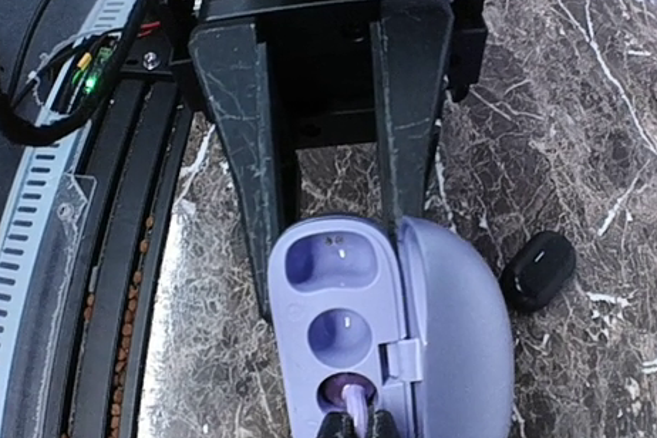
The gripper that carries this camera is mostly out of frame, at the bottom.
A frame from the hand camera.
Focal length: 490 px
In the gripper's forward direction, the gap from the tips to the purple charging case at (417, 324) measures 0.8cm.
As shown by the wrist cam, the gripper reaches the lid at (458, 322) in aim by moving up.
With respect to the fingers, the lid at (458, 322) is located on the right.
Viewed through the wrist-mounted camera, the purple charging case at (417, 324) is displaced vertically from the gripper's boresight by 2.4cm up.
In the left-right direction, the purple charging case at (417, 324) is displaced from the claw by 1.2cm to the right.
